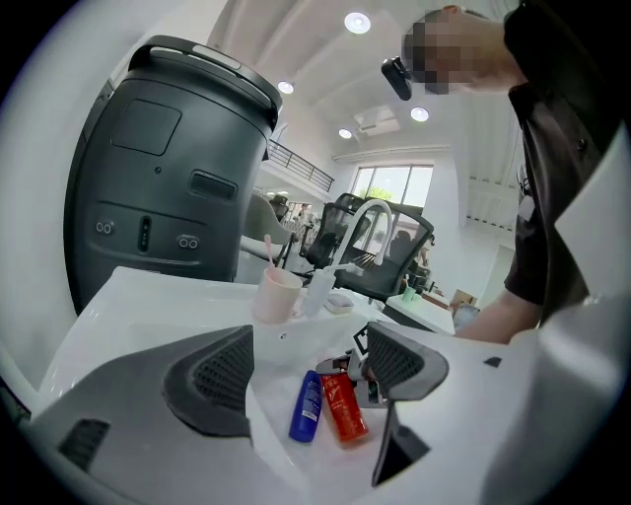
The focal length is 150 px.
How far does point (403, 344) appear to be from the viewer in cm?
6.9

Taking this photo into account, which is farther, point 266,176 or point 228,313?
point 266,176

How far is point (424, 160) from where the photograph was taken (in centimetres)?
370.1

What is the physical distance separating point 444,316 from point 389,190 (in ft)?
17.442

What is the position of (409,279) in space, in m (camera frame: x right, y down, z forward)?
(0.675, 0.179, 0.922)

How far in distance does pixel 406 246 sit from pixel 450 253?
3.838m

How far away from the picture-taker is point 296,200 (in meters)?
6.343

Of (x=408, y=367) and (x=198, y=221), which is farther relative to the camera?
(x=198, y=221)

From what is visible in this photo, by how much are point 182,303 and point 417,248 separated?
3.676ft

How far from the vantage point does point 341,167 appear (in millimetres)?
6420

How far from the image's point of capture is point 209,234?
1.185 ft

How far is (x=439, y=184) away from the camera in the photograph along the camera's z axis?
3403 millimetres

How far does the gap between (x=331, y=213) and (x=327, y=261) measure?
48.4 centimetres

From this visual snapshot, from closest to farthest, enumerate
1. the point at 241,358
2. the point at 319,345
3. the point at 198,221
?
the point at 241,358 → the point at 198,221 → the point at 319,345

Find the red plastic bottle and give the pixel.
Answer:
(343, 412)

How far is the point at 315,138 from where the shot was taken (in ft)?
17.320

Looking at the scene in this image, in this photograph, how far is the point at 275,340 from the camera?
28.6cm

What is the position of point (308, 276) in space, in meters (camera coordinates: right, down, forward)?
(-0.050, 0.276, 1.785)
